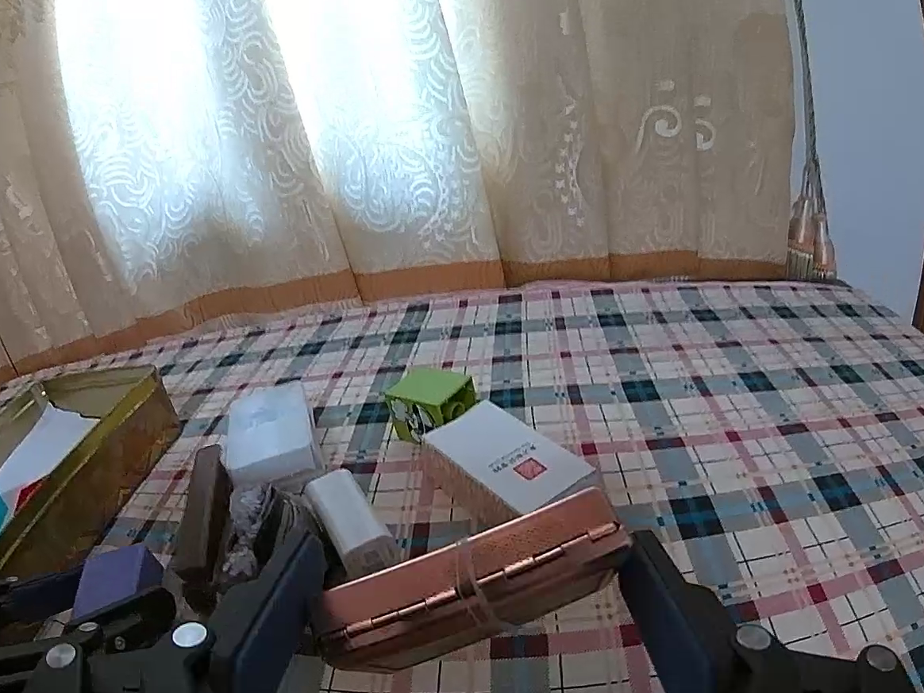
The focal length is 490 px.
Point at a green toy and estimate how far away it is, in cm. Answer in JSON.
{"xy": [425, 399], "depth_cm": 25.2}
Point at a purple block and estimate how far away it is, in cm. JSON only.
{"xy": [116, 575], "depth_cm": 15.6}
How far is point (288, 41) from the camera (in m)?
0.320
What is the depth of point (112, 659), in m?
0.063
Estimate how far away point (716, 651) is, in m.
0.068
